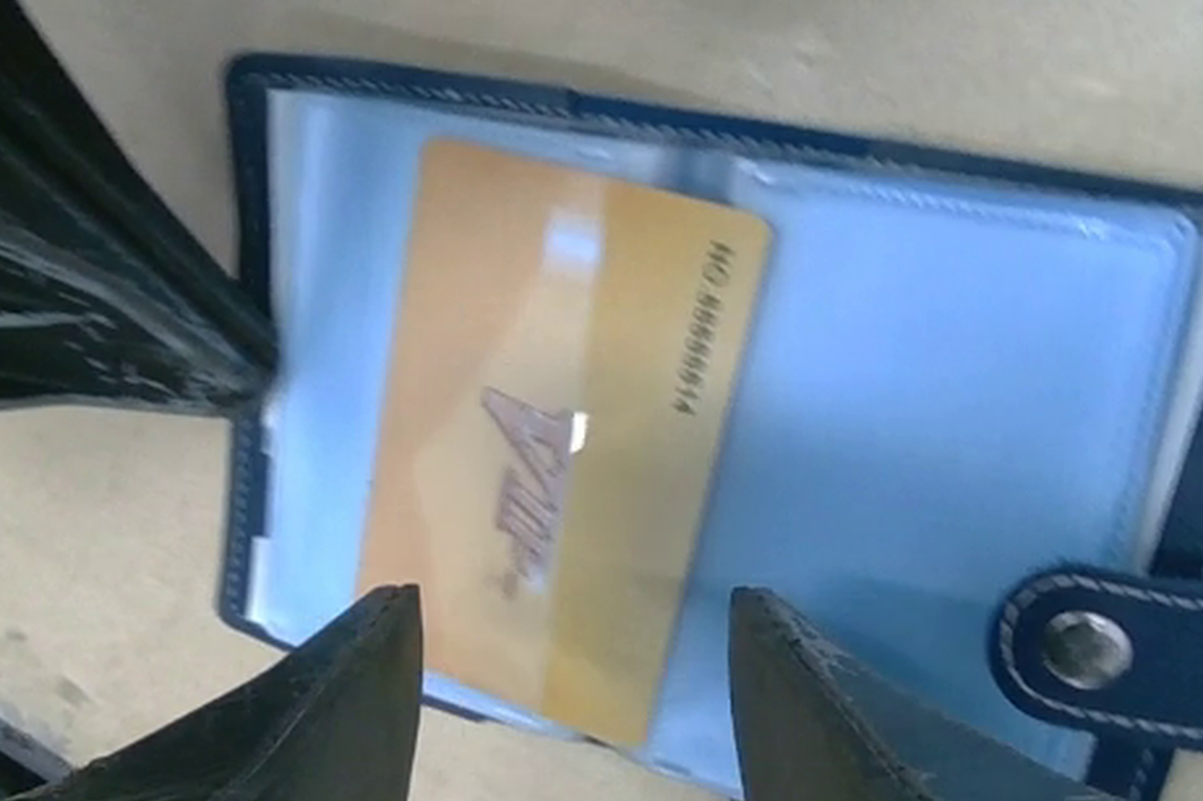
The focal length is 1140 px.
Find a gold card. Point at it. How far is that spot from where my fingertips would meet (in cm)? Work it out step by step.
Where the fingertips would meet: pixel (570, 623), depth ~ 14.8 cm
Gold card: pixel (583, 275), depth ~ 16.6 cm
Forward = object depth - fingertip depth = 16.6 - 14.8 = 1.8 cm
Right of the fingertips ~ 0.2 cm
Down from the fingertips ~ -4.8 cm
Total distance = sqrt(forward**2 + right**2 + down**2) = sqrt(1.8**2 + 0.2**2 + (-4.8)**2) = 5.1 cm
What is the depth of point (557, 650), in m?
0.181
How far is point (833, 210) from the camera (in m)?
0.152
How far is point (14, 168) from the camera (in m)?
0.137
